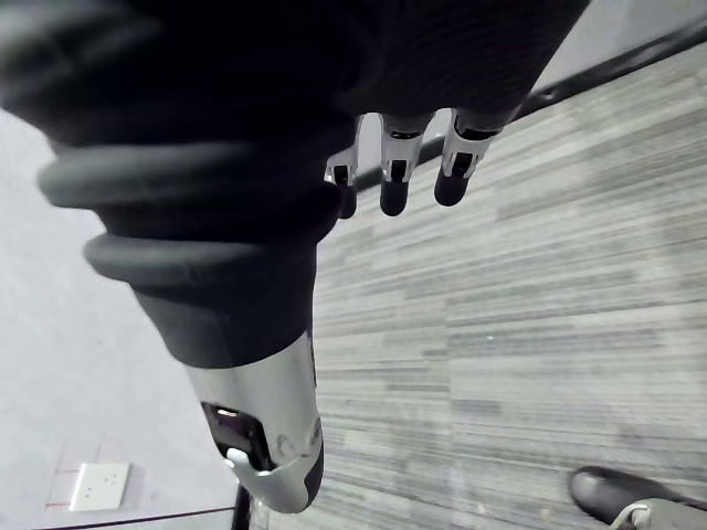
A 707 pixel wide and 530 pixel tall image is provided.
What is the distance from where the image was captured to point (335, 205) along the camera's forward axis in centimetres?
6.4

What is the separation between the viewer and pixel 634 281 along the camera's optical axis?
20.21 inches

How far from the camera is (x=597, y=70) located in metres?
0.625

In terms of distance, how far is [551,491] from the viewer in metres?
0.499

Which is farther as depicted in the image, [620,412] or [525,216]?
[525,216]

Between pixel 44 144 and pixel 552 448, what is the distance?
1078 millimetres

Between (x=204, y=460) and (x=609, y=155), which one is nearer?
(x=609, y=155)

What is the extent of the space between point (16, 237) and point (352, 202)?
2.499 ft

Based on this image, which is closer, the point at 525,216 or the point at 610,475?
the point at 610,475

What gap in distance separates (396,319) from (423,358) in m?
0.114

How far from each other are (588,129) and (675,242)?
26.4 centimetres

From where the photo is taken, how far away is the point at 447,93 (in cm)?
6.7

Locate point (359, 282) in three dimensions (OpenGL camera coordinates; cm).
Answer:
(3.8, -1.0, -89.3)

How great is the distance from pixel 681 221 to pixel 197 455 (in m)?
1.031

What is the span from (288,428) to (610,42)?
32.94 inches

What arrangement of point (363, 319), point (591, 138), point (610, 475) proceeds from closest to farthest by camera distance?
point (610, 475) < point (591, 138) < point (363, 319)

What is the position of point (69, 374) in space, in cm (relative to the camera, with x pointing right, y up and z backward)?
(-52.7, -18.4, -63.5)

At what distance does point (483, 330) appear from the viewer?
2.091 ft

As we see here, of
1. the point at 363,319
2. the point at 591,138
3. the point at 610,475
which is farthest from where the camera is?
the point at 363,319

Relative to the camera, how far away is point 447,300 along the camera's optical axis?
0.705 meters

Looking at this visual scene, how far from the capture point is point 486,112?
0.255ft

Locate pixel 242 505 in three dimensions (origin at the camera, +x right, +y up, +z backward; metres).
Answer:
(-0.260, -0.575, -0.846)

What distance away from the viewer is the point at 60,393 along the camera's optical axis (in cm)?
61.9
